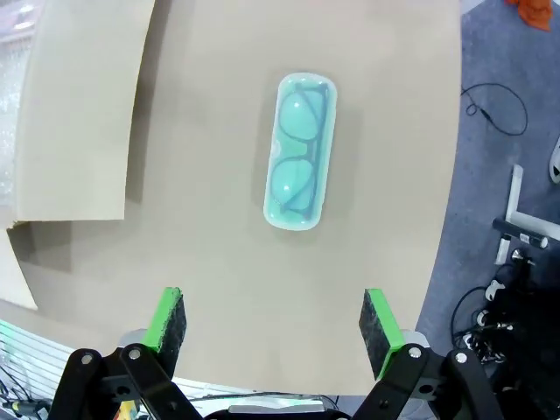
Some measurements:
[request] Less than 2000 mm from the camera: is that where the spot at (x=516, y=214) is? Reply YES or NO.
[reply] YES.
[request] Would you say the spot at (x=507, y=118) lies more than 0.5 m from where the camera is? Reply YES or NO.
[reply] YES.
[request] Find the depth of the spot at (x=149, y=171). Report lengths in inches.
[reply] About 13.3 in.
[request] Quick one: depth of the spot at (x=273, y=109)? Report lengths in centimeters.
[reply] About 32.7 cm.
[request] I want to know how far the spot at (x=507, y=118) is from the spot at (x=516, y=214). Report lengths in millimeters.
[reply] About 446 mm.
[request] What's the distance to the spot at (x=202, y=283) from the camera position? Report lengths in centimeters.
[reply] About 36.3 cm.
